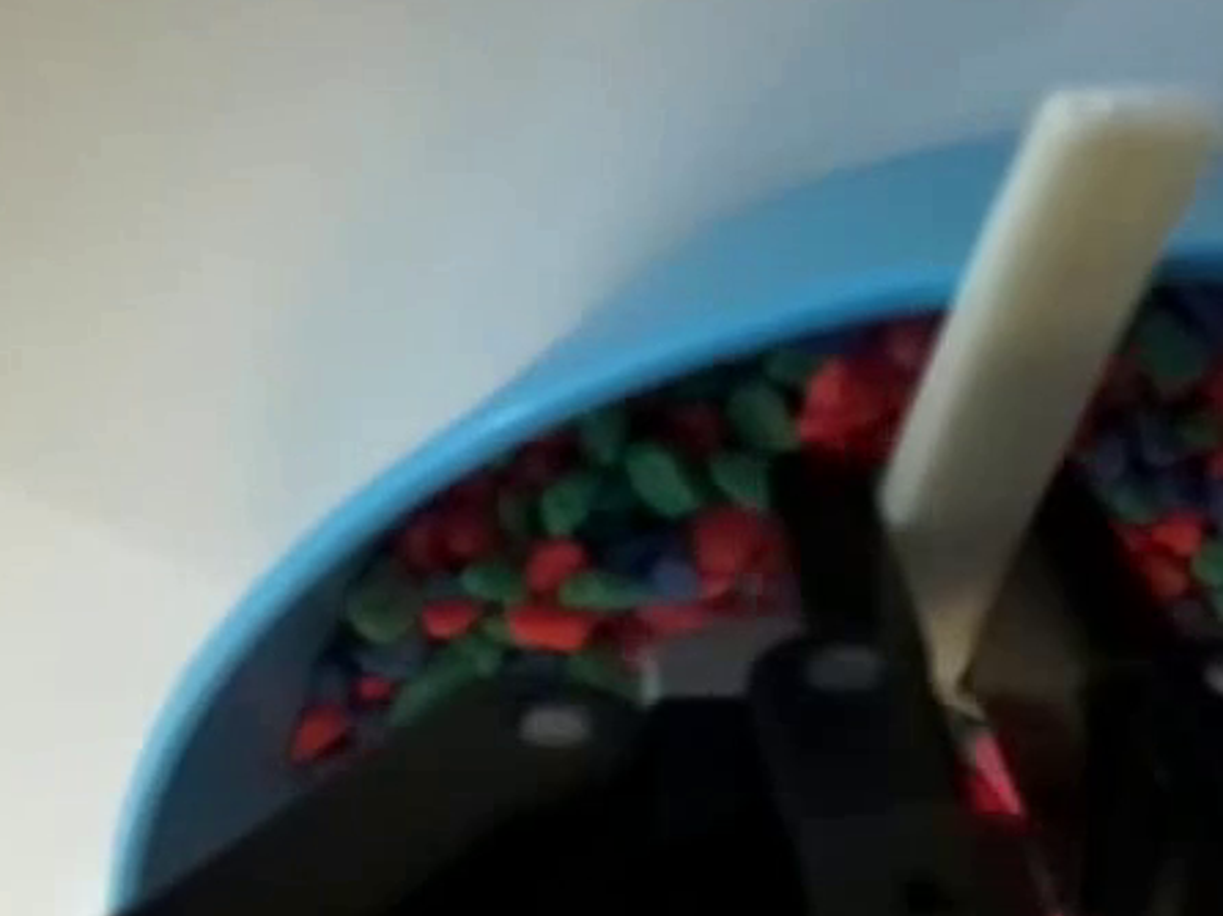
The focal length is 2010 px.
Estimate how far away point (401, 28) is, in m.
0.196
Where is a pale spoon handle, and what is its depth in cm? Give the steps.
Location: (1046, 305)
Edges: (935, 342), (1088, 410)
Apparent size = sqrt((1088 - 935)**2 + (410 - 342)**2) = 167 px
Actual size ~ 1.2 cm
Distance from the camera = focal length * actual size / apparent size = 2010 * 1.2 / 167 = 14.4 cm
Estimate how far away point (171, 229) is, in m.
0.212
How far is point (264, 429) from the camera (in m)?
0.228
